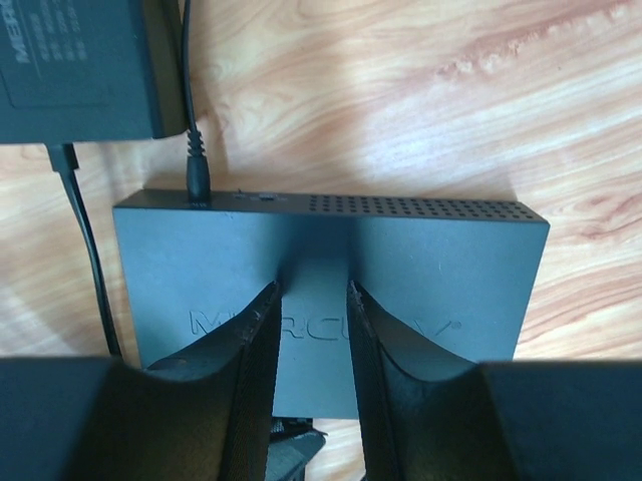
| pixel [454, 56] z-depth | 13.9 cm. |
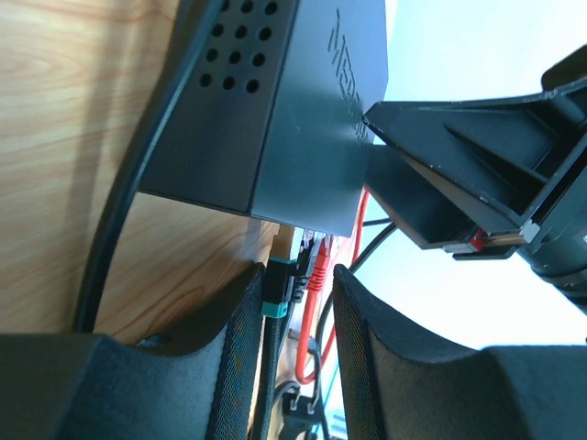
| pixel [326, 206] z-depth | 12.9 cm. |
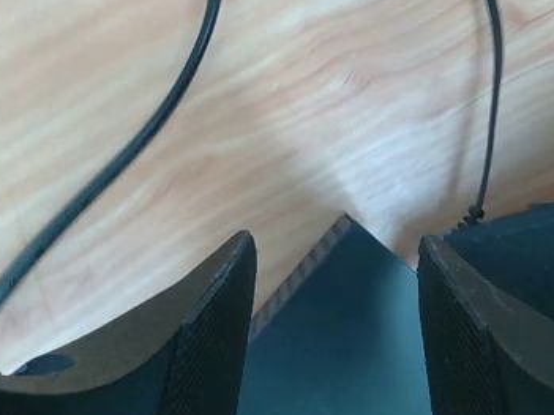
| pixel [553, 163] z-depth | 18.8 cm. |
